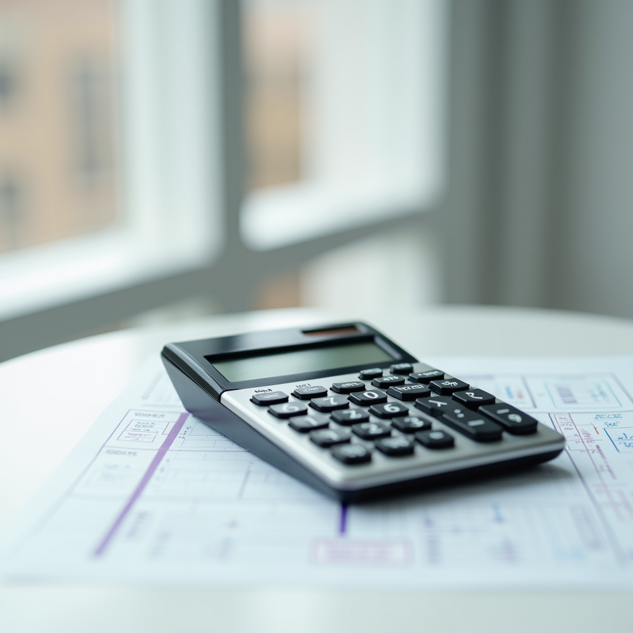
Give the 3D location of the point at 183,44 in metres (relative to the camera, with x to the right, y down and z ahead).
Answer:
(-0.21, -0.43, 1.21)

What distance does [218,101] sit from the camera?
1.24 m

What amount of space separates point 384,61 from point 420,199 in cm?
35

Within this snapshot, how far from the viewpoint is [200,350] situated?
491 millimetres

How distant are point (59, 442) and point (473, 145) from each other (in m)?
1.74

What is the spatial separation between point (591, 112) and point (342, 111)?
0.66 m

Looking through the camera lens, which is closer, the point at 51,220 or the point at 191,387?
the point at 191,387

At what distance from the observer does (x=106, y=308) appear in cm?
112

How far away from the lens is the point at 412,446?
36 centimetres

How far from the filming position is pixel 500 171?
2082mm

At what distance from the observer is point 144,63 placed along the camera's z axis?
122 cm

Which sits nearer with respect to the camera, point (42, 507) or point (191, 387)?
point (42, 507)

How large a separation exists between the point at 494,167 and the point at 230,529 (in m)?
1.88

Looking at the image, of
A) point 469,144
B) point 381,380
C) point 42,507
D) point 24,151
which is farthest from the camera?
point 469,144

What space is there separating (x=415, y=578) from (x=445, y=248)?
5.77ft

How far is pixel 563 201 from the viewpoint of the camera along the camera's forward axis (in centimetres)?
208

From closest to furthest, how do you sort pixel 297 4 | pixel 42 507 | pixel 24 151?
pixel 42 507 → pixel 24 151 → pixel 297 4

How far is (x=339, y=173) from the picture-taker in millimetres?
1864

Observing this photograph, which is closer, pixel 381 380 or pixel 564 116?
pixel 381 380

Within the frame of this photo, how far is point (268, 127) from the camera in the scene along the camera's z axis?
65.1 inches

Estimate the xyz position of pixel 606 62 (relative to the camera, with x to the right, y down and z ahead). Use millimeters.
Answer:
(721, -632, 1914)

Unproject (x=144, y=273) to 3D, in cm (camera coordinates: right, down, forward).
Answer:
(-26, -7, 117)
